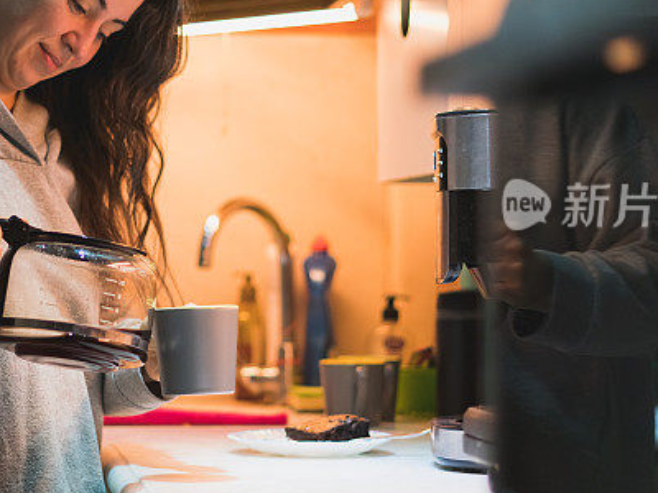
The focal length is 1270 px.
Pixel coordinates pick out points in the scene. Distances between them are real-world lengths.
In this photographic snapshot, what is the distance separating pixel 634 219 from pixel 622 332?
7cm

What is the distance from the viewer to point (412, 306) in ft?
8.71

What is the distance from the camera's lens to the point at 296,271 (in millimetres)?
2751

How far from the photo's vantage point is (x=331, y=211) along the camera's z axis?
2801 millimetres

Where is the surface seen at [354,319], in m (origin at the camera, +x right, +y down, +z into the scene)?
(0.05, 0.16, 2.80)

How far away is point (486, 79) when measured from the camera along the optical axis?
87cm

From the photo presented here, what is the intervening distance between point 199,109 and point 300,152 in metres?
0.24

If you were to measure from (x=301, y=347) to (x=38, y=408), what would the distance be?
1.32 metres

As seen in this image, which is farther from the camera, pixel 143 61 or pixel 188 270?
pixel 188 270

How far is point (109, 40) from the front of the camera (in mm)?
1705

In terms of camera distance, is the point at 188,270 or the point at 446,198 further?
the point at 188,270

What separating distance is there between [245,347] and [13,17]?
4.28 feet

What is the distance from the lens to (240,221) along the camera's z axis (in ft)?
9.12

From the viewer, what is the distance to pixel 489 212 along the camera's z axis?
2.94ft

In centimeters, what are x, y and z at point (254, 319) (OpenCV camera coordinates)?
(-16, 15, 268)

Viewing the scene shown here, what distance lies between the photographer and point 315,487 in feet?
4.87

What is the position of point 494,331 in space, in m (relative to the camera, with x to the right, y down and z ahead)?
(0.11, 0.06, 0.86)

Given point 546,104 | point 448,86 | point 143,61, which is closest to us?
point 546,104

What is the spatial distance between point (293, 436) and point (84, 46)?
24.7 inches

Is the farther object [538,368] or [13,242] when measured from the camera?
[13,242]

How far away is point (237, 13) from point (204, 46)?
1.66 ft

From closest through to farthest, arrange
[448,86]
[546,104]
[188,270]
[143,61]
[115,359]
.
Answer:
1. [546,104]
2. [448,86]
3. [115,359]
4. [143,61]
5. [188,270]

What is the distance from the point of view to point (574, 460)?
74cm
